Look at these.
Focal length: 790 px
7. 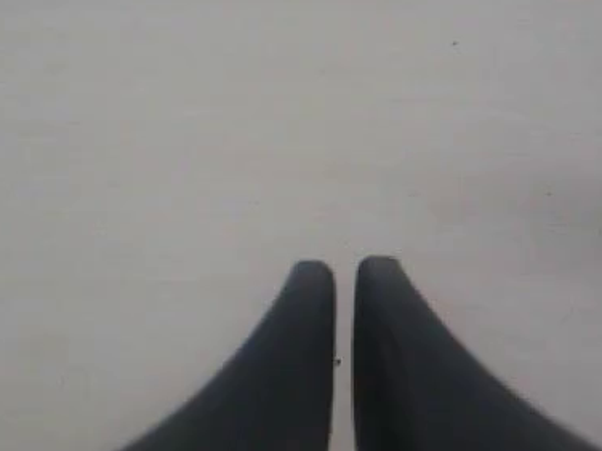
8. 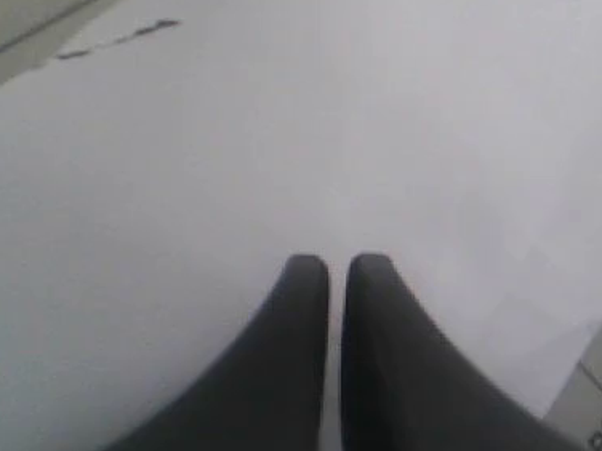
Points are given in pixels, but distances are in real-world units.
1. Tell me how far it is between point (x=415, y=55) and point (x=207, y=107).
4.6 centimeters
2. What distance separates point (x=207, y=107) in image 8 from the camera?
14.1 centimeters
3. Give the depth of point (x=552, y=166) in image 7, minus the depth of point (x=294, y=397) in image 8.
32.7 centimeters
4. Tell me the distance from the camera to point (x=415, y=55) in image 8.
15.7 centimeters
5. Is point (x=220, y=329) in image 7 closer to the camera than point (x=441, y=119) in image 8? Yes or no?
no
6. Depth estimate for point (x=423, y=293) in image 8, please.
14.2 centimeters
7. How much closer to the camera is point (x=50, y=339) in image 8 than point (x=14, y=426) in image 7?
19.7 centimeters
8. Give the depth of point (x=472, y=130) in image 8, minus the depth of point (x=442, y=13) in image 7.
-38.9 centimeters
